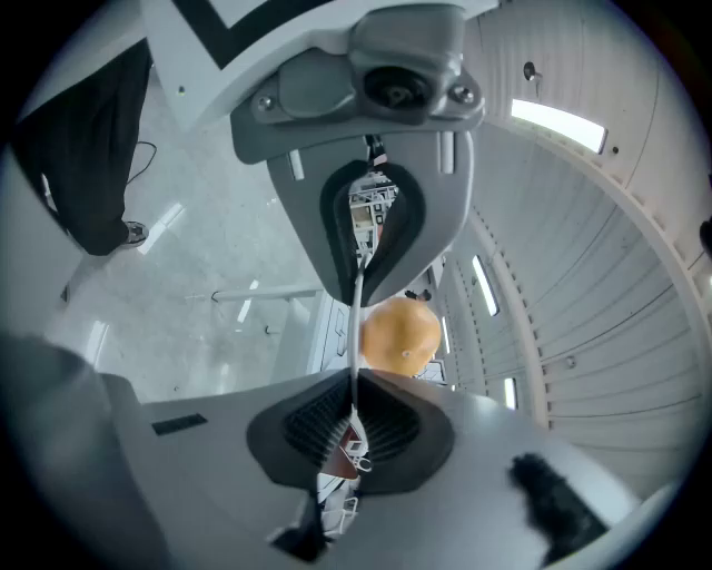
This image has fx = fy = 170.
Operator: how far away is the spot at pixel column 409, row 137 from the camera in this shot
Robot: About 6.7 cm.
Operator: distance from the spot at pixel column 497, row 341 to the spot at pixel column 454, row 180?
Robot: About 362.6 cm.
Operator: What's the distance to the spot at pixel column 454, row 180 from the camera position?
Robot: About 7.7 cm.
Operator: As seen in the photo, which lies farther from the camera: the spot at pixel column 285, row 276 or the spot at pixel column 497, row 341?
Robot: The spot at pixel column 497, row 341.
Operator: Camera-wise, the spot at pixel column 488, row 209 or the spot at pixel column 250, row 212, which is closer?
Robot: The spot at pixel column 250, row 212.
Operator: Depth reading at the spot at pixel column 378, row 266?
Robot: About 11.5 cm.
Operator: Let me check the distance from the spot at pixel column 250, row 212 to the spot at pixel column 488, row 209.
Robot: About 361.4 cm.
